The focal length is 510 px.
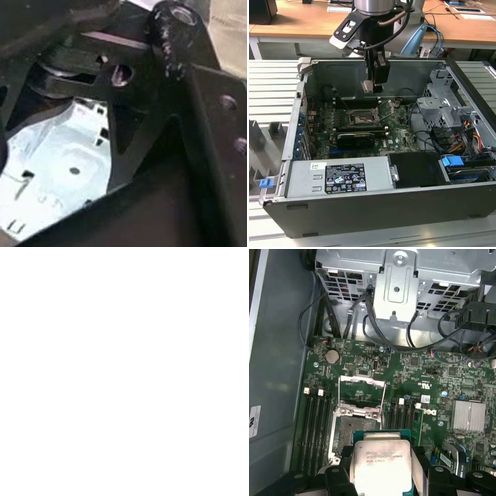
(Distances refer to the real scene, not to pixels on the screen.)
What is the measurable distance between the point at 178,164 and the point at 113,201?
0.014 m

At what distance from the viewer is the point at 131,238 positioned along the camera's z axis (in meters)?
0.068

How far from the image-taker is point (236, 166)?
2.93 inches

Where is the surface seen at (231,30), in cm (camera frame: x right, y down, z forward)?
(3.1, -2.7, 14.4)

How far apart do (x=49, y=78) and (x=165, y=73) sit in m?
0.023

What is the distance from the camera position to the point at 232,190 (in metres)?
0.070

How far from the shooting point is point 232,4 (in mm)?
138

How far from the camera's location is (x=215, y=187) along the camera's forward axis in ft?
0.232

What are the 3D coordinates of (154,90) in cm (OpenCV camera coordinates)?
(0.6, -0.7, 10.5)

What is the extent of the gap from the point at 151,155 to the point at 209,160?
0.024m

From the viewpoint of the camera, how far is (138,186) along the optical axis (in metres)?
0.076

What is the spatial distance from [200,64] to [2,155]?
4.4cm

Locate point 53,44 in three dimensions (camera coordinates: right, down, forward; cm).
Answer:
(-1.2, -1.4, 9.5)

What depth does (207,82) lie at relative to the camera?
90 millimetres

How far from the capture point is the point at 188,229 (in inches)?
2.82

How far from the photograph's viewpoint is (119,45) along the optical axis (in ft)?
0.346
